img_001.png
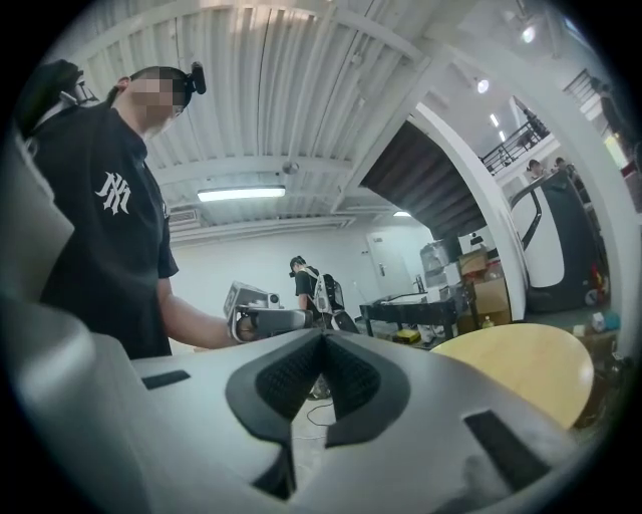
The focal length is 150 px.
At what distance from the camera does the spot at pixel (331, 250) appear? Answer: 11.1 ft
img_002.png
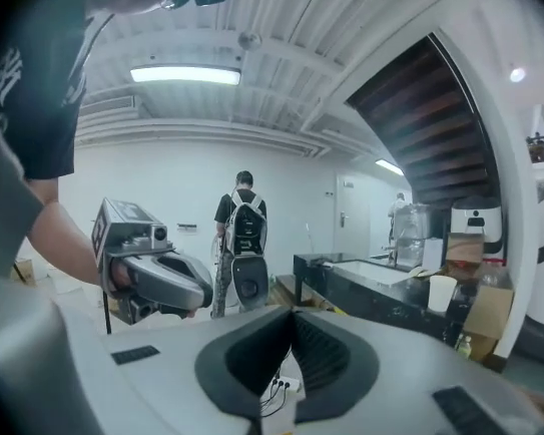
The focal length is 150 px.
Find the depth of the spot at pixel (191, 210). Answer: 7.5 ft
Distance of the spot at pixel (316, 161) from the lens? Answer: 9.5 ft
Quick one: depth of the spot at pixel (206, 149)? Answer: 7.9 ft
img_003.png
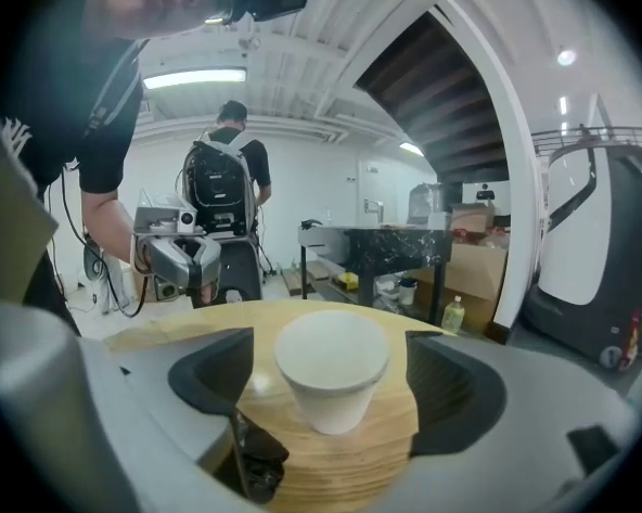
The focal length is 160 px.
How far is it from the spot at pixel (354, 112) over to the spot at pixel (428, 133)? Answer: 4.0 ft
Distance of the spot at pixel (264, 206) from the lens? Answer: 8.5 ft
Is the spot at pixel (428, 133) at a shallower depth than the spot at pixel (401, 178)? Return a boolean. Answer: true
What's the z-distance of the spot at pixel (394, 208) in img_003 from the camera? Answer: 11.3 ft
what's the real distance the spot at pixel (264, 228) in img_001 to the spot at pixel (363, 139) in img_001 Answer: 7.4 ft
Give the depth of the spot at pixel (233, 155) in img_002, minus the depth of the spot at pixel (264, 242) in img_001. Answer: -1.7 ft
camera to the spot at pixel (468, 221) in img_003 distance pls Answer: 3.1 ft
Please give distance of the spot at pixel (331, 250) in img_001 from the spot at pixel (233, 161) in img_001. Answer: 8.2 ft
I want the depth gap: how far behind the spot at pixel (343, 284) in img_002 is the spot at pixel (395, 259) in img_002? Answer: 0.5 ft
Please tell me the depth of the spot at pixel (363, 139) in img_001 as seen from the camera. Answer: 5.5 ft
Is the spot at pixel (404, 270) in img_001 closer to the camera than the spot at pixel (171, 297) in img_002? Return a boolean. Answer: false
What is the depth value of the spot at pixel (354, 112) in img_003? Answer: 6.8 ft
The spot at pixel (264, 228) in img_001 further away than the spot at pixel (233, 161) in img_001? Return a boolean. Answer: true
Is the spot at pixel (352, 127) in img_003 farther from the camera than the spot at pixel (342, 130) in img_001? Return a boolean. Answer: true
